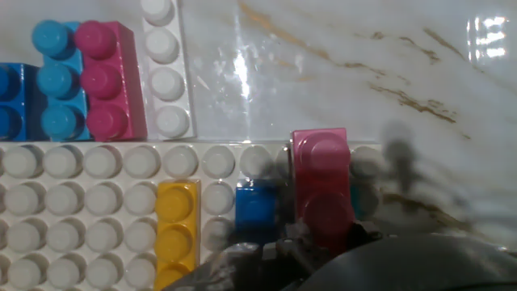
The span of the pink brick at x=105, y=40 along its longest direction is 0.09 m.
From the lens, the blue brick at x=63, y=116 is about 0.28 m away.
